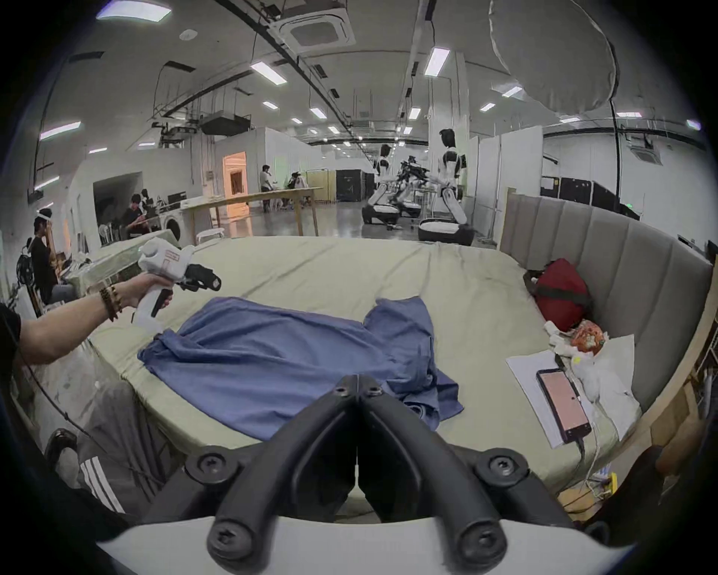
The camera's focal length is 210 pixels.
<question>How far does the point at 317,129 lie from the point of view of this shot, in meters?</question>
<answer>6.33 m</answer>
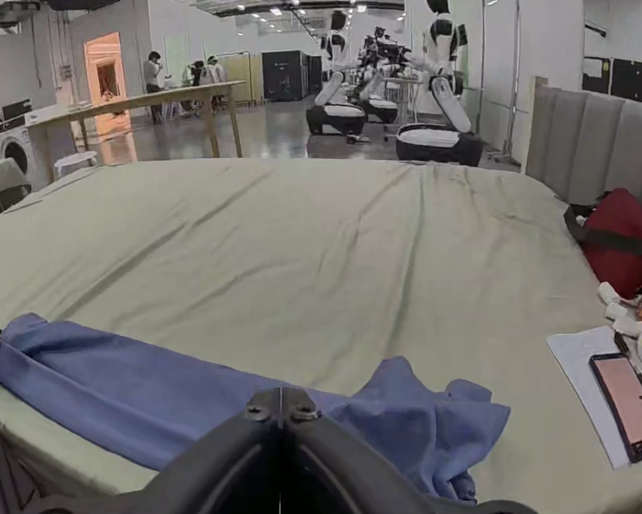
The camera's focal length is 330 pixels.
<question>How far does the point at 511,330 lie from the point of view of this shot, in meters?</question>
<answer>0.41 m</answer>
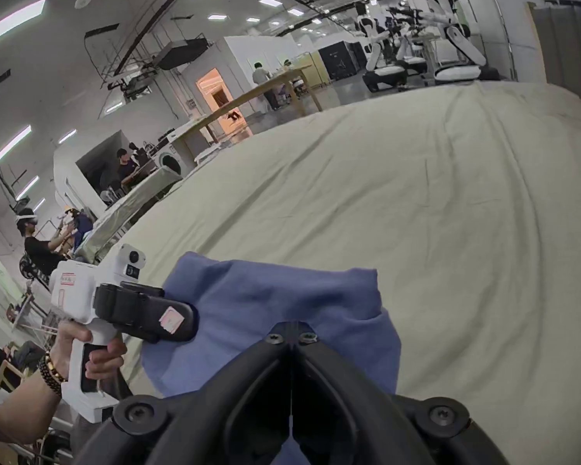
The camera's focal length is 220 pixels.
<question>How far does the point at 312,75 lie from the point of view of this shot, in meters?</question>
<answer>6.07 m</answer>
